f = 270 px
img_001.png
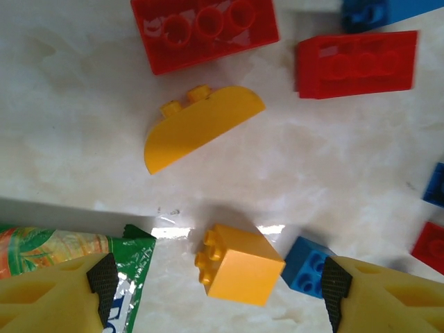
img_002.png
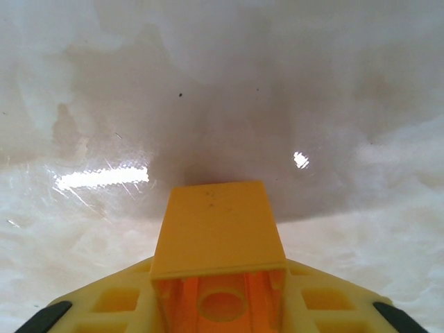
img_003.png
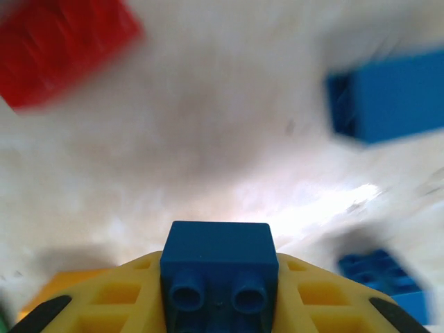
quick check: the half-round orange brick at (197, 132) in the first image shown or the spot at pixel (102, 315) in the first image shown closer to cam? The spot at pixel (102, 315) in the first image shown
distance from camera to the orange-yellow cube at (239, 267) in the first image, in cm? 15.2 centimetres
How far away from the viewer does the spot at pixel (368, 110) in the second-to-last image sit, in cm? 8.7 centimetres
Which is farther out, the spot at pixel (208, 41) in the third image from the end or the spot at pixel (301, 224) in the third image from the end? The spot at pixel (301, 224) in the third image from the end
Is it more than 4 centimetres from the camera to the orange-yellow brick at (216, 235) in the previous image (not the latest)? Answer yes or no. Yes
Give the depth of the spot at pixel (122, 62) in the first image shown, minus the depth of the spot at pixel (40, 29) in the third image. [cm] 3.3 centimetres
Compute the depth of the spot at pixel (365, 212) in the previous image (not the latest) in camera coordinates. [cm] 10.7 centimetres
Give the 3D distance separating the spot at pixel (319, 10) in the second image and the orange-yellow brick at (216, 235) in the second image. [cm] 6.8 centimetres
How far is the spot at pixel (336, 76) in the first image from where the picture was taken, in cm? 14.6 centimetres
